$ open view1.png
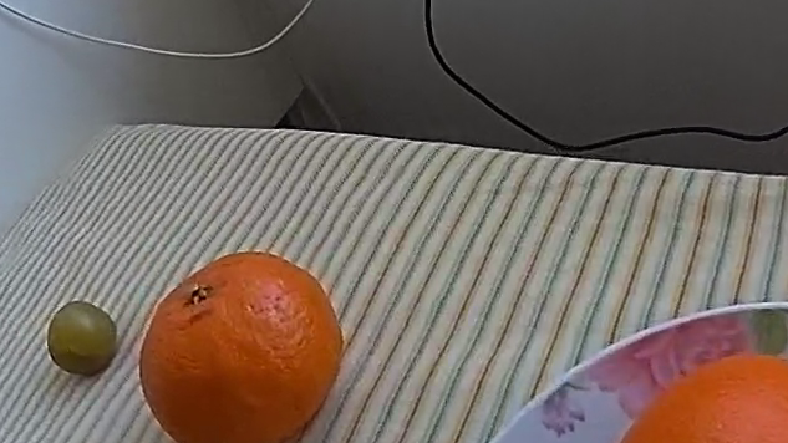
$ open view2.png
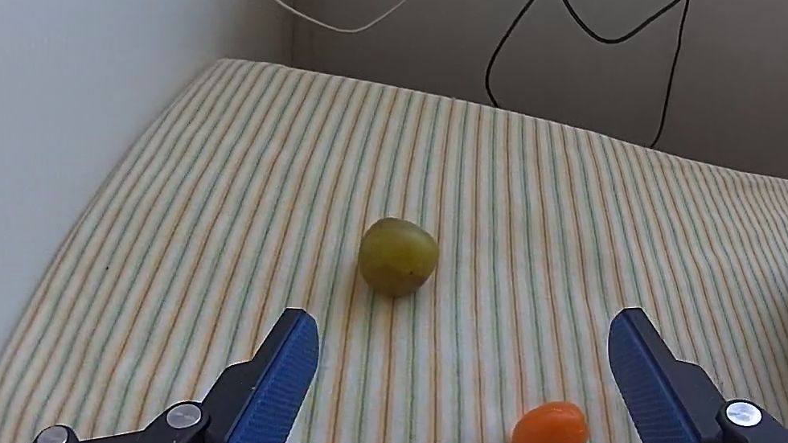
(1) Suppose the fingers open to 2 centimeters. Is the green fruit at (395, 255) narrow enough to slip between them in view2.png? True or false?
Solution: false
